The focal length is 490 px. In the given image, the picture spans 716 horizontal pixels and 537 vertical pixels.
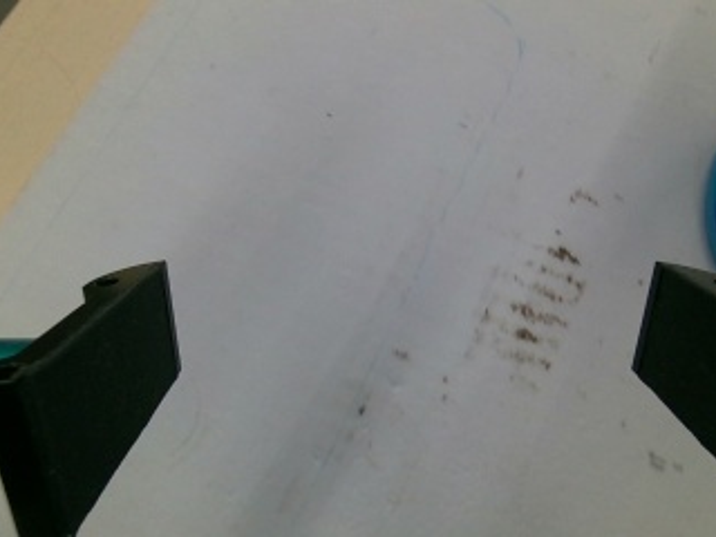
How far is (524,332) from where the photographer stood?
0.765ft

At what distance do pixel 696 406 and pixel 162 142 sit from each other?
0.838 feet

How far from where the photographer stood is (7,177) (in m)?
0.27

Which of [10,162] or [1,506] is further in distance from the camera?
[10,162]

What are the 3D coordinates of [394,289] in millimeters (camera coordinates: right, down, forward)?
(18, 10, 239)

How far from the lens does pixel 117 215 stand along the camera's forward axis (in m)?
0.25

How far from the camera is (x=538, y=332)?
233 millimetres

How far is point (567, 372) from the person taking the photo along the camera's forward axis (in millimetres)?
229

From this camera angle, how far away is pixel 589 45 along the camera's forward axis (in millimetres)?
268

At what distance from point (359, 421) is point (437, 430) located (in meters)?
0.04

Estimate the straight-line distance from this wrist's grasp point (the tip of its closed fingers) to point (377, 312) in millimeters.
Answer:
124

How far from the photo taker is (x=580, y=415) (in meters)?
0.22

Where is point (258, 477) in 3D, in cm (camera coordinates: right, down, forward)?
(-4.5, 9.5, 22.0)

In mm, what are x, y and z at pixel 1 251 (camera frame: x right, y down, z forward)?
(-180, -8, 244)

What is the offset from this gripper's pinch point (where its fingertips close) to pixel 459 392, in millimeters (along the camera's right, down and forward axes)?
(37, 51, 114)

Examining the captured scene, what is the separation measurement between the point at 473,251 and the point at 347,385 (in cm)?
9.0

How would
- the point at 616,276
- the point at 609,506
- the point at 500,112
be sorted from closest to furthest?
the point at 609,506 → the point at 616,276 → the point at 500,112

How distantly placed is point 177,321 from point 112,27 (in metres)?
0.19

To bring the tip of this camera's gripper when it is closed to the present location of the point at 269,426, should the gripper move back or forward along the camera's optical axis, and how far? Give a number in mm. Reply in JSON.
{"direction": "forward", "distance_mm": 111}

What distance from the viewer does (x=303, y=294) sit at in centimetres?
23.9

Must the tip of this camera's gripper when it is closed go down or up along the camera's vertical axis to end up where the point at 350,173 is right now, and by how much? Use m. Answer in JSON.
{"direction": "up", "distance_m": 0.057}

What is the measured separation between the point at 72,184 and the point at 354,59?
16.4cm

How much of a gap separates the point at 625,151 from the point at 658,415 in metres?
0.13

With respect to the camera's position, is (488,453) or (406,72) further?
(406,72)

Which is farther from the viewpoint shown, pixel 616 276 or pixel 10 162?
pixel 10 162

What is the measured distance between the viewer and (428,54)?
0.880 feet

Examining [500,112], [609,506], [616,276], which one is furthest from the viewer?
[500,112]
